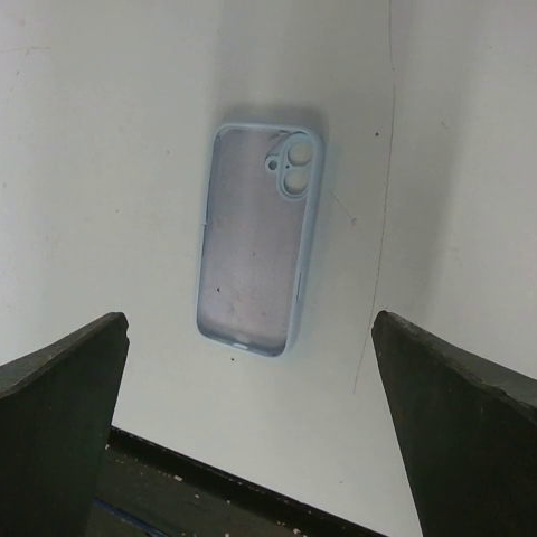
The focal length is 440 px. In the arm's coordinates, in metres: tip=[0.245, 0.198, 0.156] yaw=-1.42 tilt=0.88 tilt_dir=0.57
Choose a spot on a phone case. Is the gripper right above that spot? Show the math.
Phone case: at (266, 167)
Spot straight below the gripper: (351, 276)
Error right in the image: about -0.055 m
Error up in the image: about 0.069 m
Image right, in the arm's axes = (cos(yaw), sin(yaw)) = (cos(-1.42), sin(-1.42)) = (0.150, -0.989)
Image up, in the arm's axes = (-sin(yaw), cos(yaw)) = (0.989, 0.150)
Move = error right * image right + error up * image up = -0.055 * (0.150, -0.989) + 0.069 * (0.989, 0.150) = (0.060, 0.065) m
Goal = tip + move = (0.245, 0.198) + (0.060, 0.065) = (0.305, 0.263) m
Distance to move = sqrt(0.060^2 + 0.065^2) = 0.088 m
Lined up (within 0.02 m)? 0.088 >= 0.02, so no
